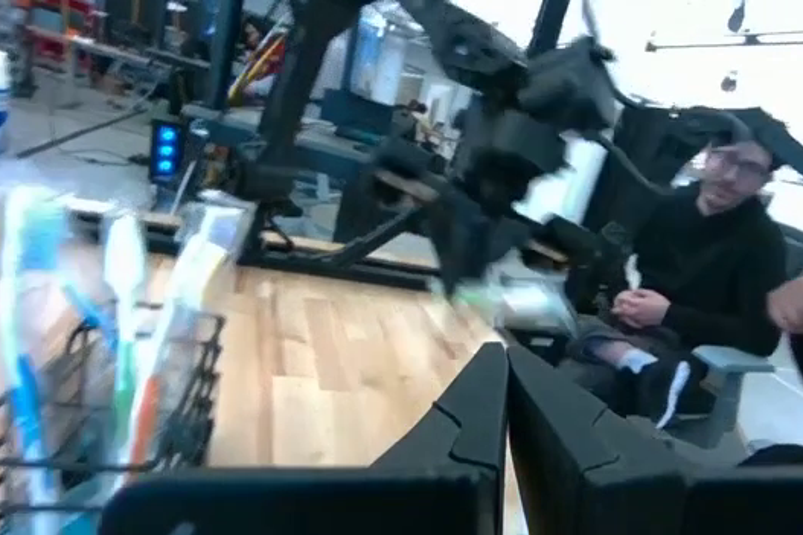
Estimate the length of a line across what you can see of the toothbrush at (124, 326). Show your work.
Real size ≈ 12.2 cm
Edges: (124, 215), (124, 444)
Size in pixels = 444 - 215 = 229 px
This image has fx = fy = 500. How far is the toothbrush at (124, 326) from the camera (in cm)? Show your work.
Depth = focal length * real size / size in pixels = 500 * 12.2 / 229 = 26.6 cm
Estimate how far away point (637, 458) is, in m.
0.06
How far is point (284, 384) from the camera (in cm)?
46.0
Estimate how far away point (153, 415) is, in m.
0.24
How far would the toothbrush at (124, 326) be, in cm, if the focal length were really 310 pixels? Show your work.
Depth = focal length * real size / size in pixels = 310 * 12.2 / 229 = 16.5 cm
